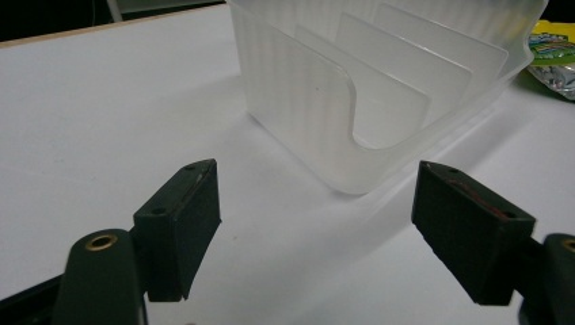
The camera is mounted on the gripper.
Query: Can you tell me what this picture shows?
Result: A robot gripper's two dark jaws are open in front of a translucent white plastic bin with dividers on a white table.
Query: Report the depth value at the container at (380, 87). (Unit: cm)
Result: 20.0
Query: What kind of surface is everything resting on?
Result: A white tabletop
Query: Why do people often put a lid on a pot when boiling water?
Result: A lid keeps the heat in, so the water boils faster and uses less energy.
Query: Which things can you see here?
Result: I can see a translucent plastic bin with dividers, a shiny green and yellow packet, and two dark gripper jaws.
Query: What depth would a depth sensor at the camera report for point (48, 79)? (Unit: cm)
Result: 27.0
